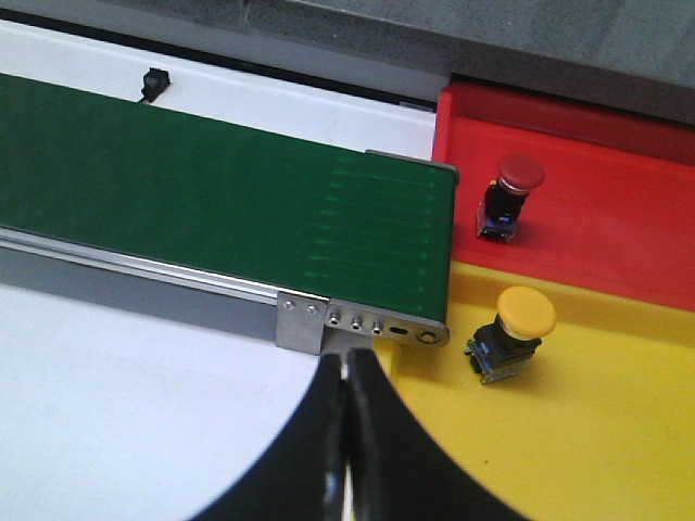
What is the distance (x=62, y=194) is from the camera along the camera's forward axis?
14.63 inches

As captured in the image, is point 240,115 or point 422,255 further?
point 240,115

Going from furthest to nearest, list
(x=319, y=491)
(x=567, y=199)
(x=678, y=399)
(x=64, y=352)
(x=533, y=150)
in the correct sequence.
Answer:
(x=533, y=150)
(x=567, y=199)
(x=678, y=399)
(x=64, y=352)
(x=319, y=491)

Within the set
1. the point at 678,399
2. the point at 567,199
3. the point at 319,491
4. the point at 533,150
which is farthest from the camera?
the point at 533,150

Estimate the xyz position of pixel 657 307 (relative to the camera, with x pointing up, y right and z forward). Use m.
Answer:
(-0.046, 0.240, 0.414)

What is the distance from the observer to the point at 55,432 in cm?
33.8

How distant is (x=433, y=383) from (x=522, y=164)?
0.624ft

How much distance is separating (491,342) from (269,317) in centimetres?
16.4

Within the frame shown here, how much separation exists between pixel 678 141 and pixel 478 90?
215mm

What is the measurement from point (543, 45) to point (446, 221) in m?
0.252

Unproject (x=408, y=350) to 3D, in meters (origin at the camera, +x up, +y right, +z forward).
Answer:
(-0.077, 0.049, 0.403)

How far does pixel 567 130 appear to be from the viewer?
57.9 centimetres

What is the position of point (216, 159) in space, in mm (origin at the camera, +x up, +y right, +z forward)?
(68, -98, 411)

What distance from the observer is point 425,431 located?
8.4cm

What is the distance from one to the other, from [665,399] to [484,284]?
0.153 m

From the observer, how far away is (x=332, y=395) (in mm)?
95

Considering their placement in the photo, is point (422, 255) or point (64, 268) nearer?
point (422, 255)

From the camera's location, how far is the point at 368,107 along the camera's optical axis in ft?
1.940

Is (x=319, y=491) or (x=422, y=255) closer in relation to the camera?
(x=319, y=491)

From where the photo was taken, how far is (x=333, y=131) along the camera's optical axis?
55.9 cm

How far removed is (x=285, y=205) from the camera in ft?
1.278

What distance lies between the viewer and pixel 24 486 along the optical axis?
1.038 ft

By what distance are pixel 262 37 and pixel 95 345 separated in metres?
0.362
